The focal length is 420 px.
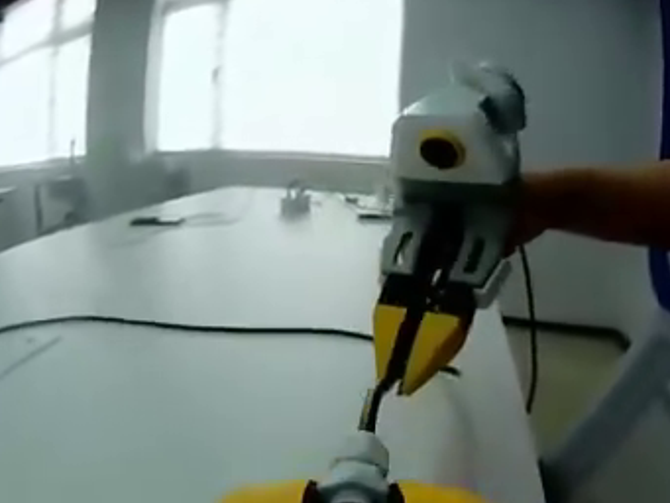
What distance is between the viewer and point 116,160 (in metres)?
2.833

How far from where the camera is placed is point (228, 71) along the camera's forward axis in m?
2.534

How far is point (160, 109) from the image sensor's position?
2.733m

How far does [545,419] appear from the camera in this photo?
158.9 centimetres

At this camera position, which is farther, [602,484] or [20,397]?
[20,397]

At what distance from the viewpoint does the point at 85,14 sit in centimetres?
269.8

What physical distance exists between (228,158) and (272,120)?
0.381 m

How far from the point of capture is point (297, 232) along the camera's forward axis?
1120 mm

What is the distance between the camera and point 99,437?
296mm

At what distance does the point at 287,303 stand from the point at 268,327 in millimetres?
85

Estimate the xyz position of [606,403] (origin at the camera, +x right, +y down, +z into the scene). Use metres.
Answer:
(0.212, 0.114, 0.259)

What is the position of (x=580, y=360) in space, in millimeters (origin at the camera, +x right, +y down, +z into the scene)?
(1439, 610, 2072)

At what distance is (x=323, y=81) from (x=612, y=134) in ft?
5.706

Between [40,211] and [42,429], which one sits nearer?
[42,429]

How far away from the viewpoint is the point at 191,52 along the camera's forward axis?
2.569 metres

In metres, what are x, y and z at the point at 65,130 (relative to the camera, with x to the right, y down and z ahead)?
(-2.336, -1.110, 2.978)

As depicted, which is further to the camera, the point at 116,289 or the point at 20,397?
the point at 116,289

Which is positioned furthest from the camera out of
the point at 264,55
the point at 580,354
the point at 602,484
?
the point at 264,55

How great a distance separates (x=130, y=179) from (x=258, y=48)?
4.386 feet

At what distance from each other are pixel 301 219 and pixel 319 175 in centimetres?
124.5

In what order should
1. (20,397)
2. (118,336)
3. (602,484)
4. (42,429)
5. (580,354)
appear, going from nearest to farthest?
(602,484) < (42,429) < (20,397) < (118,336) < (580,354)

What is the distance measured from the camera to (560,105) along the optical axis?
200.7 centimetres

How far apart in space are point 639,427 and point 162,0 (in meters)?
3.423
